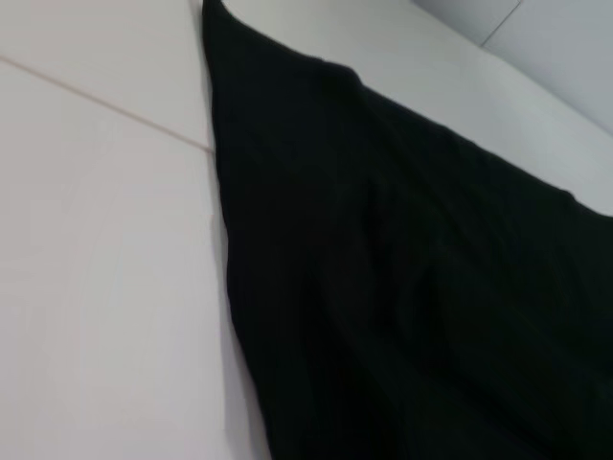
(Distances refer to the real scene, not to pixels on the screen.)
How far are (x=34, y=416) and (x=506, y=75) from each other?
83.7 centimetres

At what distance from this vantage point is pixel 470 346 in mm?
313

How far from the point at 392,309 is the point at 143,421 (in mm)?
149

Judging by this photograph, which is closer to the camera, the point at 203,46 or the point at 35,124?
the point at 35,124

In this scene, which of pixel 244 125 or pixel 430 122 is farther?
pixel 430 122

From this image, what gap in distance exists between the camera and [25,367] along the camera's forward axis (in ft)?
0.571

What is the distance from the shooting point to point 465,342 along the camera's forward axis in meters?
0.313

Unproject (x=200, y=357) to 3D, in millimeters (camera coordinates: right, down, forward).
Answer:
(-36, 45, 213)

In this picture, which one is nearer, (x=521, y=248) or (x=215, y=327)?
(x=215, y=327)

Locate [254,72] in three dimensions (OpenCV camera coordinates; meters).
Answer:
(-0.030, -0.106, 0.382)

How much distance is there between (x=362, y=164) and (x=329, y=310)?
148 mm

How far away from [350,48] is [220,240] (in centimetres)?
33.8

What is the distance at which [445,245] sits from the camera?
375 mm

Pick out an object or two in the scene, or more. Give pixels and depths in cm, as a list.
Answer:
- black shirt (403, 287): 31.6 cm

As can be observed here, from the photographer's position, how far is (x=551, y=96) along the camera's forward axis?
0.953m

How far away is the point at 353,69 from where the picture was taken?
50.8 cm

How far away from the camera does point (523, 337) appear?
1.142 ft

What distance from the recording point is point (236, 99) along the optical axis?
0.348 m
